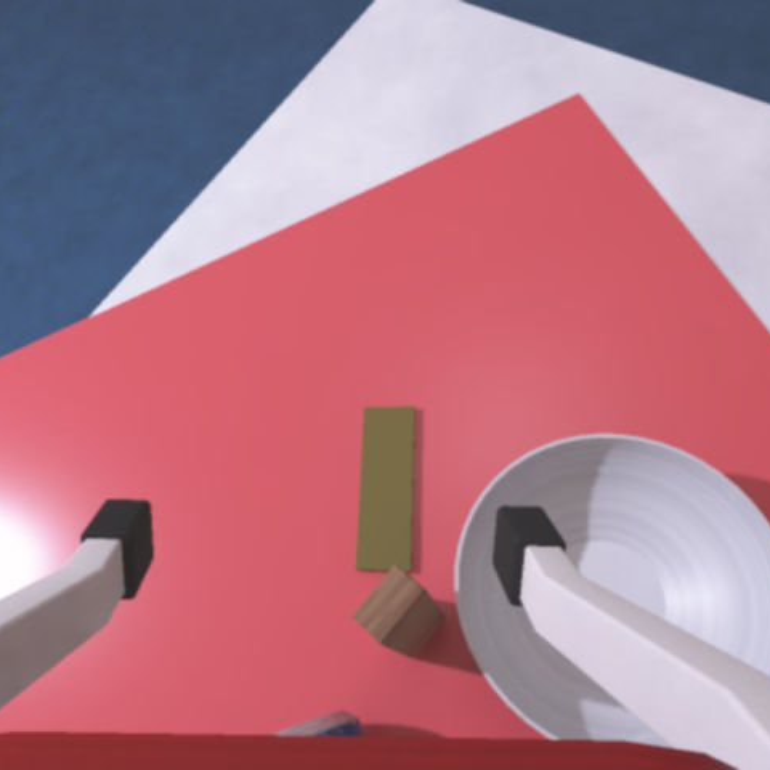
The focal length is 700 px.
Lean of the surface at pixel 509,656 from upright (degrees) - 45 degrees
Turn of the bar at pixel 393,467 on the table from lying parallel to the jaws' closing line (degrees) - 87 degrees
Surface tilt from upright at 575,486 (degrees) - 48 degrees
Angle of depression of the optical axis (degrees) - 65 degrees
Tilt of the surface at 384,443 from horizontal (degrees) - 0 degrees
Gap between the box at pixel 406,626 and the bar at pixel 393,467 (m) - 0.01 m
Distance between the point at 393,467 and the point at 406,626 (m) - 0.10 m
